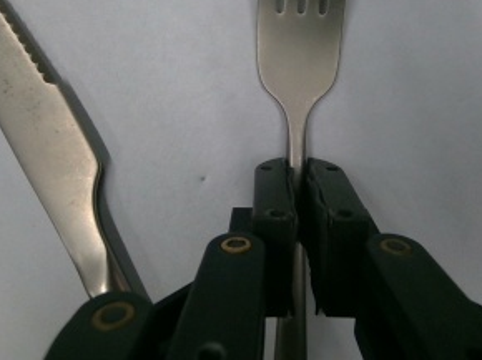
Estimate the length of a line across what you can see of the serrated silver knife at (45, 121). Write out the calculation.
Actual span ~ 2.0 cm
Edges: (9, 140), (71, 108)
Span in pixels = sqrt((71 - 9)**2 + (140 - 108)**2) = 70 px
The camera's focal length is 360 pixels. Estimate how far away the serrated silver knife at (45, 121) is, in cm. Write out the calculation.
Depth = focal length * actual span / span in pixels = 360 * 2.0 / 70 = 10.3 cm
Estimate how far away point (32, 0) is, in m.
0.097
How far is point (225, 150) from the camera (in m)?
0.104
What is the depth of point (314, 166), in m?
0.089
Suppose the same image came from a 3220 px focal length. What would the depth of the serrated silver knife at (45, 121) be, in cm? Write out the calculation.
Depth = focal length * actual span / span in pixels = 3220 * 2.0 / 70 = 92.0 cm
